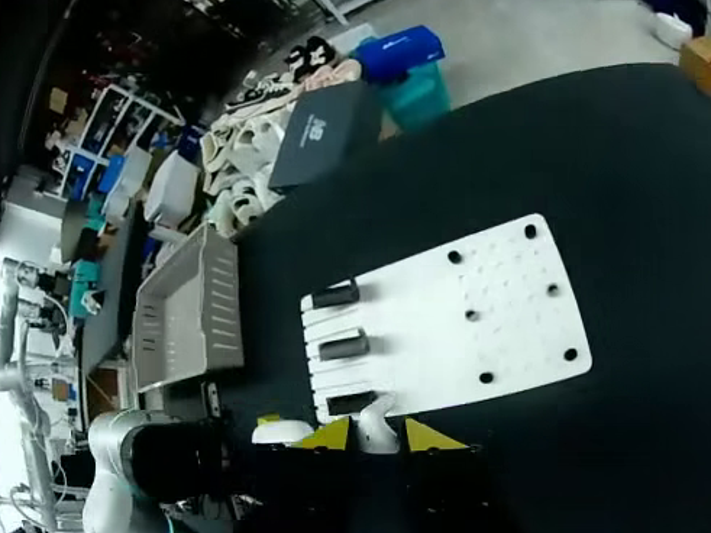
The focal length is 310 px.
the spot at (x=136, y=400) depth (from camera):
217.3 cm
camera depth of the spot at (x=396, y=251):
34.1 cm
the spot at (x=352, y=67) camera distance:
86.4 cm
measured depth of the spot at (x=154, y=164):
215.6 cm
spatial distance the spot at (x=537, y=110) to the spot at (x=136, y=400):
332.0 cm
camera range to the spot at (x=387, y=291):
32.4 cm
